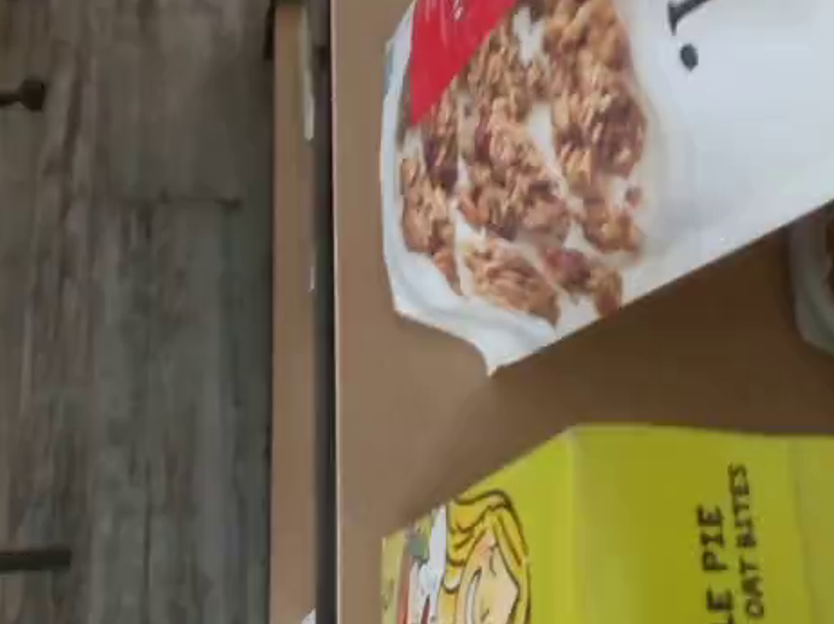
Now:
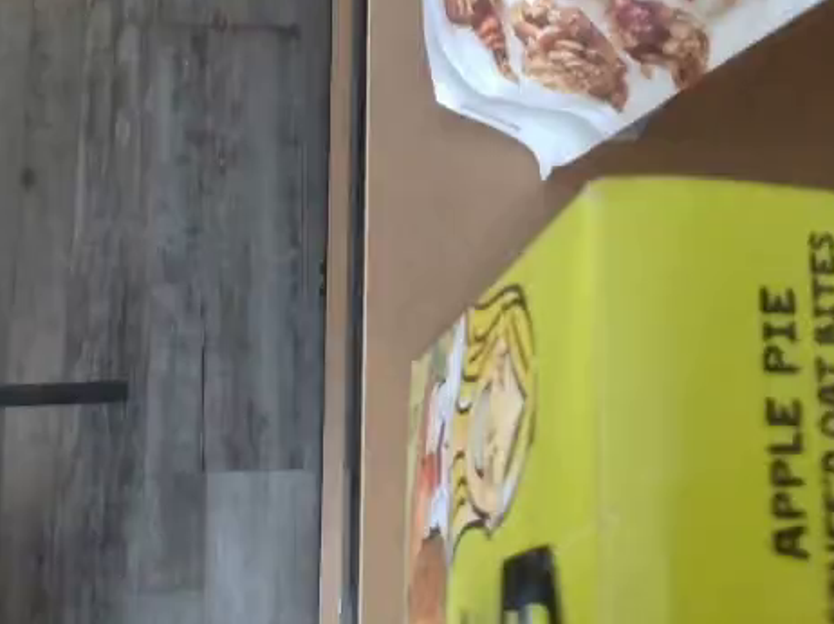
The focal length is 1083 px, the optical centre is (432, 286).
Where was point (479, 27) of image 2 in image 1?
[433, 255]
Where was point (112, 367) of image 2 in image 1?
[56, 532]
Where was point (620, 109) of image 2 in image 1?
[553, 324]
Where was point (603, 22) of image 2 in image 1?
[538, 261]
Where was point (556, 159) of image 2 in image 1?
[501, 359]
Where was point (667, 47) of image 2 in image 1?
[589, 283]
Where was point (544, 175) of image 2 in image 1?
[490, 372]
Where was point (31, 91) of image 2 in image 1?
out of view
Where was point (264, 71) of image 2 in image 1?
[208, 239]
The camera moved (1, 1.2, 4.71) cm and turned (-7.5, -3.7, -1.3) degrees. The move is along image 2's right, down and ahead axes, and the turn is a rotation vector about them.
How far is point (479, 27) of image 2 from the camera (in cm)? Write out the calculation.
Match in image 1: (433, 255)
Lens distortion: small
Without the rotation = (433, 255) rotated by (7.5, 3.7, 1.3) degrees = (506, 112)
Shift in y = 112 - 27 = 85 px
Pixels from centre = 112 - 286 = -174 px
Depth = (focal length * move down - pixels from centre * move ahead) / shift = (1083 * 1.2 - (-174) * 4.71) / 85 = (1299.6 - (-819.54)) / 85 = 2119.14 / 85 = 24.9 cm
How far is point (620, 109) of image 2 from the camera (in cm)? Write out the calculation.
Match in image 1: (553, 324)
Lens distortion: small
Without the rotation = (553, 324) rotated by (7.5, 3.7, 1.3) degrees = (626, 185)
Shift in y = 185 - 109 = 76 px
Pixels from centre = 185 - 286 = -101 px
Depth = (focal length * move down - pixels from centre * move ahead) / shift = (1083 * 1.2 - (-101) * 4.71) / 76 = (1299.6 - (-475.71)) / 76 = 1775.31 / 76 = 23.4 cm
